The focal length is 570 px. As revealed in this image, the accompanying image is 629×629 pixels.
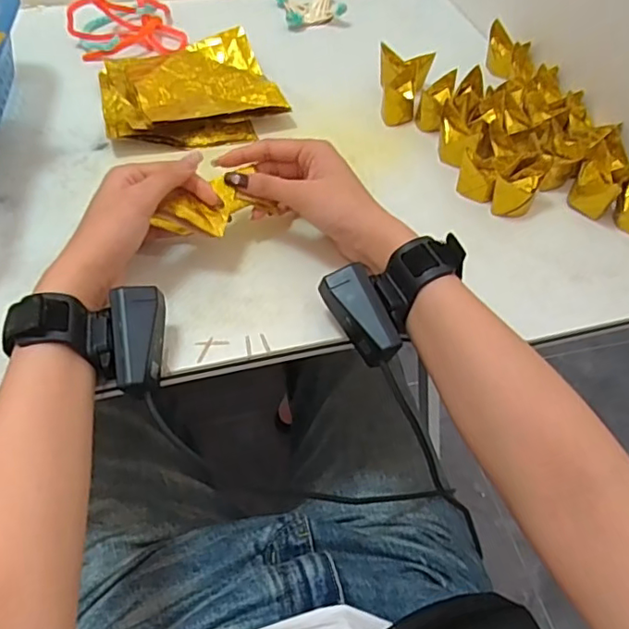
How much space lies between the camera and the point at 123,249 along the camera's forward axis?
0.394 metres

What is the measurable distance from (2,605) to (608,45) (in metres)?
0.674

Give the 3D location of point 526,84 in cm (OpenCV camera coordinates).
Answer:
(21.8, -23.6, 59.0)

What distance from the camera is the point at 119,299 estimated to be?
37.6 cm

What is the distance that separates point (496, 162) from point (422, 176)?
0.220 ft

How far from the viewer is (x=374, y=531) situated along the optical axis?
50.2 centimetres

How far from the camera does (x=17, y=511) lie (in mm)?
284

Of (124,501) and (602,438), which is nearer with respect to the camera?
(602,438)

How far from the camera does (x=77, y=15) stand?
63.7 cm

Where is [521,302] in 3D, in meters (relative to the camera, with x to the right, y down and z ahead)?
(0.164, -0.010, 0.454)

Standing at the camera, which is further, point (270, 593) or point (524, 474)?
point (270, 593)

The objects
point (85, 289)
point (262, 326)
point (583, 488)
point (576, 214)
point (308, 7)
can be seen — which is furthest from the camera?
point (308, 7)

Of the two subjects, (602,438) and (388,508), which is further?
(388,508)

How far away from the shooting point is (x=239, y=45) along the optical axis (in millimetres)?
633

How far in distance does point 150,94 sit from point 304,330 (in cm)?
31.8

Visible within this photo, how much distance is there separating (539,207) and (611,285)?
0.100 meters

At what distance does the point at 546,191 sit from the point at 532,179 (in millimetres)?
42

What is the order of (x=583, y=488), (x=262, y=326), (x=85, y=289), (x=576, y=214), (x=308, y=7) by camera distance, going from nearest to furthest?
1. (x=583, y=488)
2. (x=85, y=289)
3. (x=262, y=326)
4. (x=576, y=214)
5. (x=308, y=7)

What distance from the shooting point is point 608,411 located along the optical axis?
135.1 centimetres

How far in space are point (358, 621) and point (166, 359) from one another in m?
0.217

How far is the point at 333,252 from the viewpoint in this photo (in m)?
0.468

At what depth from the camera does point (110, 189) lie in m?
0.403

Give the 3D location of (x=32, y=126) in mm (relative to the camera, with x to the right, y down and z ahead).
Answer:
(-274, -183, 559)
